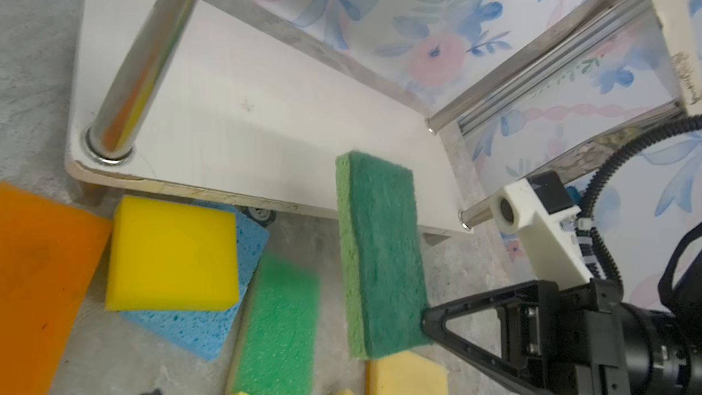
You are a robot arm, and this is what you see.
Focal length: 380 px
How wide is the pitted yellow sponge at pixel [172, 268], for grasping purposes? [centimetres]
A grasp on the pitted yellow sponge at pixel [172, 268] requires a jaw opening of about 8.6 cm.
